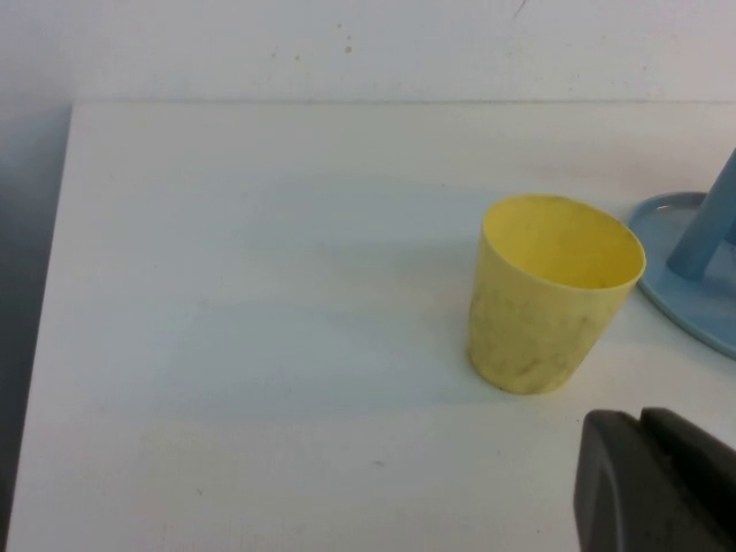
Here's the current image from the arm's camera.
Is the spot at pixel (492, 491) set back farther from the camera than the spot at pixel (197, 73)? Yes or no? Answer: No.
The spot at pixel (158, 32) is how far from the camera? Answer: Approx. 55.9 cm.
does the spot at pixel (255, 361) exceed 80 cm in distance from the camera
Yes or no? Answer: No.
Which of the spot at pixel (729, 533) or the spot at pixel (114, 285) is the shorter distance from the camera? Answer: The spot at pixel (729, 533).
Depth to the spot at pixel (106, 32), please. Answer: Approx. 55.1 cm.
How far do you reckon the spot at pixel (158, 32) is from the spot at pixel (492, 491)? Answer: Approx. 44.0 cm.
